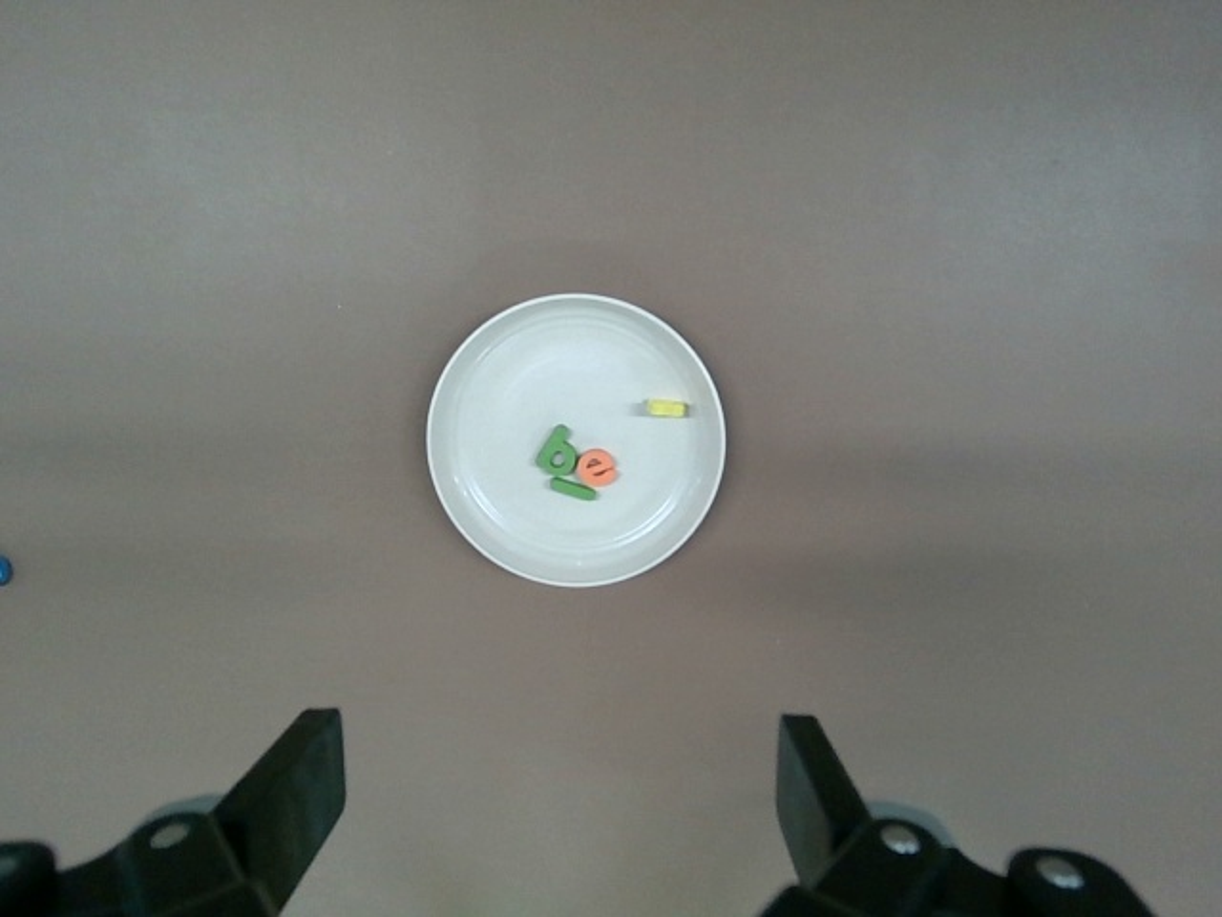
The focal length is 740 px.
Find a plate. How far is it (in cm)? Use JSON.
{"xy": [575, 362], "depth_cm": 49.5}
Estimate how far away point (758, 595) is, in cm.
53.6
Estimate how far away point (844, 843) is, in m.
0.109
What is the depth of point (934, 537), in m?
0.527
